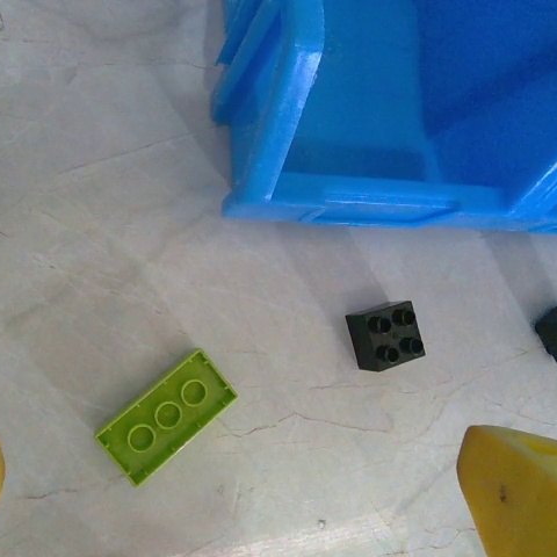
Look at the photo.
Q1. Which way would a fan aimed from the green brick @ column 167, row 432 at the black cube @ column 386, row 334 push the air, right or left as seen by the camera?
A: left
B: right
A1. B

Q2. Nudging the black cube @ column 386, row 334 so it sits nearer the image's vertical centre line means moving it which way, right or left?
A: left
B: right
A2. A

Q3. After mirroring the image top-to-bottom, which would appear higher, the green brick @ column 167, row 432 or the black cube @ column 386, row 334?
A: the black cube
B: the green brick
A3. B

